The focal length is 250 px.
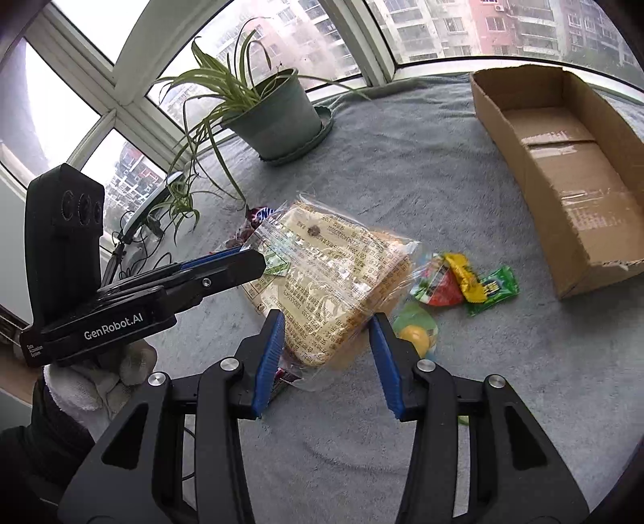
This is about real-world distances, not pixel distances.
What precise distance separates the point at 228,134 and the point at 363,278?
26.72 inches

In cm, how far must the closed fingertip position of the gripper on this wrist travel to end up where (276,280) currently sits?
4.4

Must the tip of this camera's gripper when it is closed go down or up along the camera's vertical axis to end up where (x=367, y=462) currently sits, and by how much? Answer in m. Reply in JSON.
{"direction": "down", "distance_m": 0.122}

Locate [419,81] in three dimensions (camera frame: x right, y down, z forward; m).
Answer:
(0.160, -0.289, 0.317)

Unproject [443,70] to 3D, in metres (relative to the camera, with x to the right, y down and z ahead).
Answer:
(0.204, -0.312, 0.298)

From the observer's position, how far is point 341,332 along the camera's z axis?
11.2 centimetres

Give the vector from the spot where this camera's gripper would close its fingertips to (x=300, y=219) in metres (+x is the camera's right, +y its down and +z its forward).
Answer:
(-0.017, -0.061, 0.043)

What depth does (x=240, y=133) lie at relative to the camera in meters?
0.338

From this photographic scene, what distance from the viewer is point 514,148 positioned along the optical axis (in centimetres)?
15.0

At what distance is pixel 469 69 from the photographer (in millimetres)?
270

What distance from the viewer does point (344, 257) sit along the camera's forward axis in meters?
0.135

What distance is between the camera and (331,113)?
1.227 feet

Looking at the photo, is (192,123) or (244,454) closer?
(244,454)

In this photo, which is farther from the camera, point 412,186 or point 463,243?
point 412,186

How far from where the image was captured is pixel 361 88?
386 mm

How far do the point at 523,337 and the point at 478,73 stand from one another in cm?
28.0

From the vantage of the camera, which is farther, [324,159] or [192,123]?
[192,123]

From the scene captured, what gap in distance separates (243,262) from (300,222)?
49 millimetres

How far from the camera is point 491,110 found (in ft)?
0.549

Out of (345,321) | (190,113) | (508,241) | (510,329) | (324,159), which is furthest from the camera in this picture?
(190,113)

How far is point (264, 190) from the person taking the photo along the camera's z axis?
14.86 inches

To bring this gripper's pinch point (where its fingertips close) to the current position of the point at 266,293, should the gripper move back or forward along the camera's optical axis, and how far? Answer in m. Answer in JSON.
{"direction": "forward", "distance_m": 0.027}

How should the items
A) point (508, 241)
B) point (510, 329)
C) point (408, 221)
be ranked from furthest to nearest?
point (408, 221) > point (508, 241) > point (510, 329)

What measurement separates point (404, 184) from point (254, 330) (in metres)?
0.225

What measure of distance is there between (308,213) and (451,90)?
1.072 ft

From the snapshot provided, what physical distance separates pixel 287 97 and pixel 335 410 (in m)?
0.378

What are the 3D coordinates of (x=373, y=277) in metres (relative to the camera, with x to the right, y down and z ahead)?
(0.024, 0.011, 0.118)
